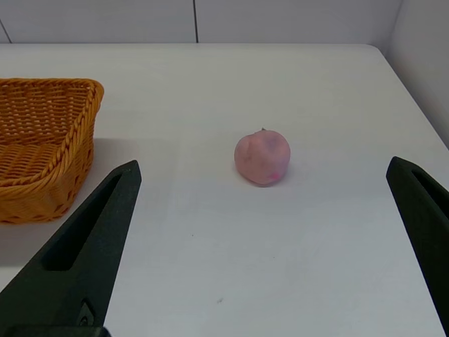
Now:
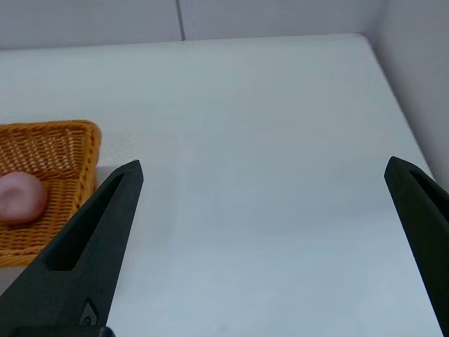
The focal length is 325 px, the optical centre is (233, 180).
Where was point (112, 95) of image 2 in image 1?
[121, 82]
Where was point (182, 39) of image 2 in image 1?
[195, 42]
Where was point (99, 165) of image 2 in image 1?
[98, 138]
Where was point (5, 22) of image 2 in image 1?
[27, 15]
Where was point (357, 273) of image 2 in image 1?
[378, 249]
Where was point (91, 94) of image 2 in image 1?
[100, 80]
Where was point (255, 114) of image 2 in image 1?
[265, 102]
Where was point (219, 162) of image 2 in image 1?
[225, 140]
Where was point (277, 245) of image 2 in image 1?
[285, 218]
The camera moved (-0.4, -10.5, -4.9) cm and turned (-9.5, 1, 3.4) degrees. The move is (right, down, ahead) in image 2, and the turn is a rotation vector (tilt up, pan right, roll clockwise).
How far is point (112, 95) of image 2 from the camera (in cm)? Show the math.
Match in image 1: (121, 82)
Lens distortion: small
Without the rotation = (121, 82) rotated by (9.5, -1, -3.4) degrees = (99, 26)
Parallax in y = 26 - 95 = -69 px
Pixels from centre = 26 - 180 = -154 px
Depth = (focal length * move down - pixels from centre * move ahead) / parallax = (325 * (-10.5) - (-154) * (-4.9)) / (-69) = (-3412.5 - 754.6) / (-69) = -4167.1 / (-69) = 60.4 cm
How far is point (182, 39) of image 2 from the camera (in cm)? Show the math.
Match in image 1: (195, 42)
Lens distortion: small
Without the rotation = (195, 42) rotated by (9.5, -1, -3.4) degrees = (175, -25)
Parallax in y = -25 - 39 = -64 px
Pixels from centre = -25 - 180 = -205 px
Depth = (focal length * move down - pixels from centre * move ahead) / parallax = (325 * (-10.5) - (-205) * (-4.9)) / (-64) = (-3412.5 - 1004.5) / (-64) = -4417 / (-64) = 69.0 cm
